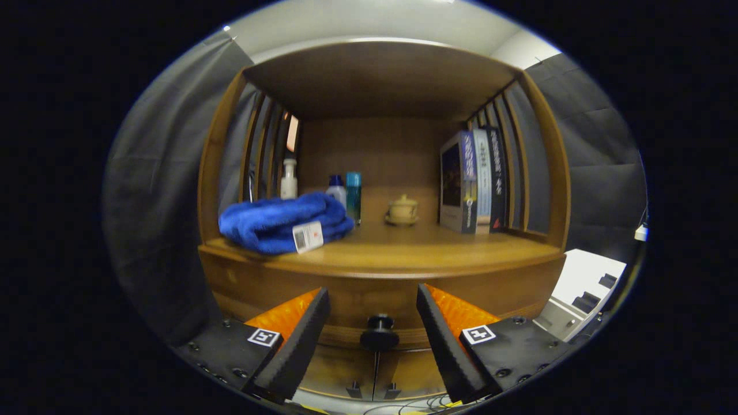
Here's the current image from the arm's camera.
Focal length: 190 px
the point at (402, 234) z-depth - 0.376 metres
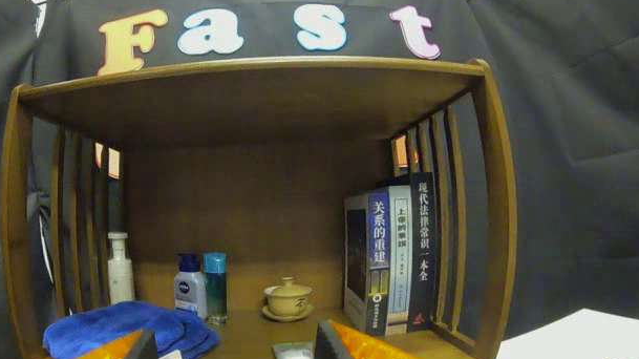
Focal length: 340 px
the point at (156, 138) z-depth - 0.591 metres
